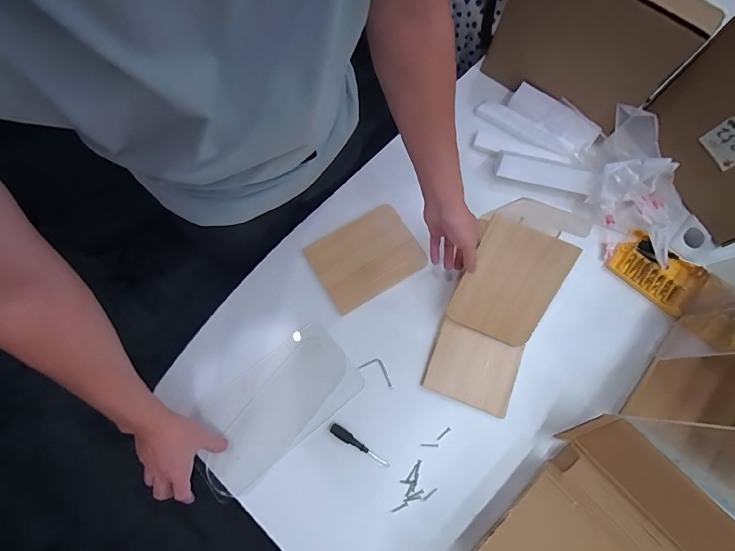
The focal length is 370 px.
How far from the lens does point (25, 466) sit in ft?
4.111

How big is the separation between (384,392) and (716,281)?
66.2 cm

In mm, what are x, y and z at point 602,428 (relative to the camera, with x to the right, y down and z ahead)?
(379, 248, 602)

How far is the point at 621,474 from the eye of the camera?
0.610 meters

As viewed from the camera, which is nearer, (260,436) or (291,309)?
(260,436)

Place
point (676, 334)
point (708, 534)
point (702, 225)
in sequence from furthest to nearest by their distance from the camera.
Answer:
1. point (702, 225)
2. point (676, 334)
3. point (708, 534)

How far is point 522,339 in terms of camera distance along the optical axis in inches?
26.30

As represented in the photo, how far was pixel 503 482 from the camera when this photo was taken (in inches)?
24.59

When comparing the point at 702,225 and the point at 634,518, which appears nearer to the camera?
the point at 634,518

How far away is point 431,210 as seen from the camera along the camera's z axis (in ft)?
1.872

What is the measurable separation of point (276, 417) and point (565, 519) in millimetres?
511

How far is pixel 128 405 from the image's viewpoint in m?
0.454

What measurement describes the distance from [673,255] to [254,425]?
0.878m

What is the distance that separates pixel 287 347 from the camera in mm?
684

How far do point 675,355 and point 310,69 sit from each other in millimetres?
790

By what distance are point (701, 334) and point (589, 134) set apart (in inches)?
18.02

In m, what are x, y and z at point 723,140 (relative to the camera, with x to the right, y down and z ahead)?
(0.675, -0.256, 0.707)

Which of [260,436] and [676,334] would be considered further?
[676,334]

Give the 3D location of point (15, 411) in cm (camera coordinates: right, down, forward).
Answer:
(-123.1, 47.7, 130.3)

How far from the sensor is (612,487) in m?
0.617

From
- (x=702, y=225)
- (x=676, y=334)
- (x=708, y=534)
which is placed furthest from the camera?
(x=702, y=225)

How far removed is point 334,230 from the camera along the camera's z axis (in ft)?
2.521

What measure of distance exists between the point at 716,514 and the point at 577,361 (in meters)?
0.275
